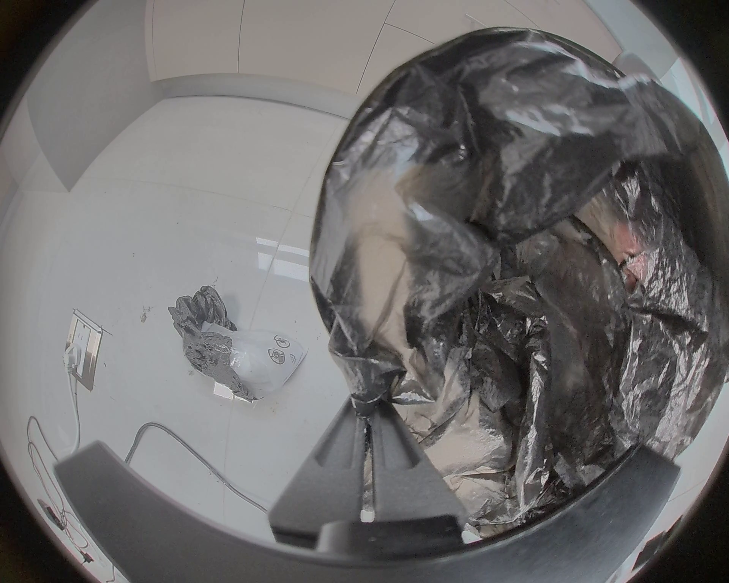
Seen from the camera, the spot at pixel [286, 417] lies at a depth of 242 millimetres.
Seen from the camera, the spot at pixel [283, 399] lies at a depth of 250 millimetres.
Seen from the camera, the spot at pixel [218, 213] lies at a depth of 302 millimetres.
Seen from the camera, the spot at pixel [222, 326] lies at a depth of 218 millimetres.
